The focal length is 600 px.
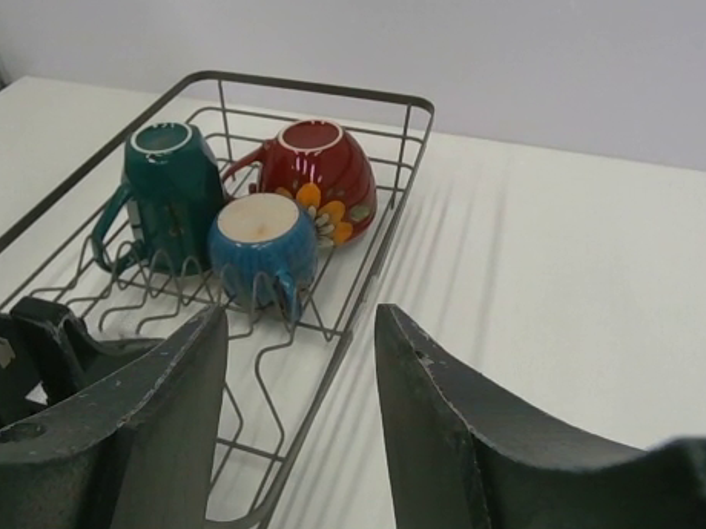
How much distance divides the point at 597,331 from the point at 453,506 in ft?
1.473

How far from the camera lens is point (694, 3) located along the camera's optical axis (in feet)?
1.773

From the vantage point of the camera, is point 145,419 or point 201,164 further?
point 201,164

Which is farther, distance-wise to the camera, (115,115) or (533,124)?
(115,115)

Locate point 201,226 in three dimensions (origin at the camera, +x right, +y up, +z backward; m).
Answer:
(-0.120, 0.030, -0.468)

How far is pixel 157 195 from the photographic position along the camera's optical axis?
44.2 centimetres

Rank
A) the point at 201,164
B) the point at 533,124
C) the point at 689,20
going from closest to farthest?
1. the point at 201,164
2. the point at 689,20
3. the point at 533,124

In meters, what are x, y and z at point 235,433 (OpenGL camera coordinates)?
(-0.082, -0.117, -0.418)

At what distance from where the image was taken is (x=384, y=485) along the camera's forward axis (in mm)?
392

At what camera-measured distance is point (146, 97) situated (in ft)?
2.552

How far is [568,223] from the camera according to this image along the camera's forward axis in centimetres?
58.1

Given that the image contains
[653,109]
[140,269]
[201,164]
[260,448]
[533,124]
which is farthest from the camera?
[533,124]

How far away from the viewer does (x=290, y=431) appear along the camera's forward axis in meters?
0.420

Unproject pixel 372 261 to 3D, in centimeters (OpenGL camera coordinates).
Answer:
(1.7, 0.3, -54.6)

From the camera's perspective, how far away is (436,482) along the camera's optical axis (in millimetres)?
82

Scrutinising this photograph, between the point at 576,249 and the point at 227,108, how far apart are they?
0.452m

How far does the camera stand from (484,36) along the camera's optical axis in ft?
2.010

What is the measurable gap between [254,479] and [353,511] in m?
0.067

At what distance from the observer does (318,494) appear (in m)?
0.387

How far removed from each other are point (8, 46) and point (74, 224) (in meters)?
0.410

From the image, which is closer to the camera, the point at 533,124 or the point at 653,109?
the point at 653,109

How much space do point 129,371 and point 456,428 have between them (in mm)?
54

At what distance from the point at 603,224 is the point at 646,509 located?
0.586m
